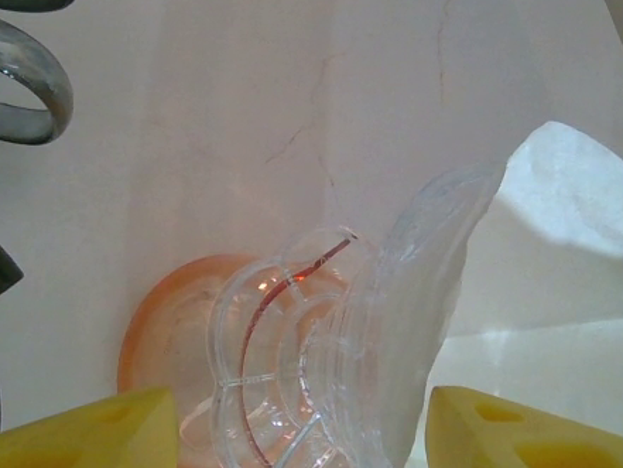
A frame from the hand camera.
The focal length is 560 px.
measured depth of the orange cup located at (160, 330): 0.24 metres
point (204, 44) camera distance: 0.29 metres
point (369, 190) depth from viewpoint: 0.34 metres
depth at point (401, 294): 0.11 metres
point (115, 43) distance from viewpoint: 0.26 metres
point (133, 188) / the orange cup located at (160, 330) distance: 0.07 metres
